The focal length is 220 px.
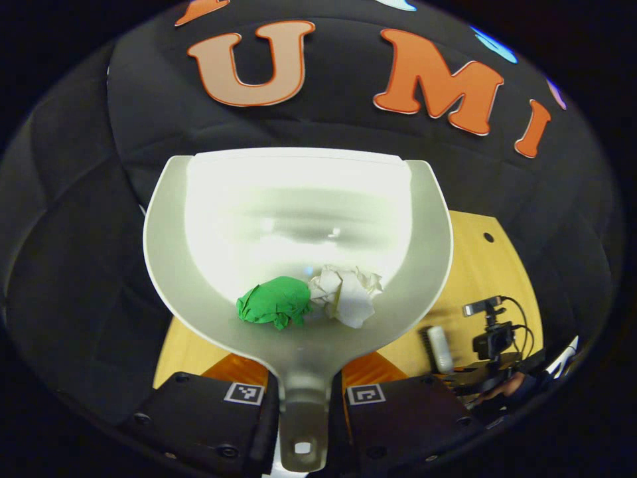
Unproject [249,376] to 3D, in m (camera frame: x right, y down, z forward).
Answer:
(-0.030, 0.070, 0.073)

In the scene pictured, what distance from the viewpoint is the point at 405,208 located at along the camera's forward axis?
0.15 meters

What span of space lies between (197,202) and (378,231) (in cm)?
13.5

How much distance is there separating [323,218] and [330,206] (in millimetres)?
10

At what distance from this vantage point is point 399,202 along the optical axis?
0.493 feet

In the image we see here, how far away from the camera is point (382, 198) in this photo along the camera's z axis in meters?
0.15

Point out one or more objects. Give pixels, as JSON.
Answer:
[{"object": "broom", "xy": [439, 348]}, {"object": "desktop", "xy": [478, 265]}, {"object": "dustpan", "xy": [297, 220]}]

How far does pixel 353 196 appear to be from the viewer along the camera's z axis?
5.78 inches

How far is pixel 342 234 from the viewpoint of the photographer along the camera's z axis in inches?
5.81

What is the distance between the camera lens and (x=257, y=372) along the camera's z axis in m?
0.08

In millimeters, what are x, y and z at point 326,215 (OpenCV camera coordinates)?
(6, -19, 146)

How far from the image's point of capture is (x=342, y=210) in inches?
5.79

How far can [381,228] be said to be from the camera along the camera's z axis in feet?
0.49
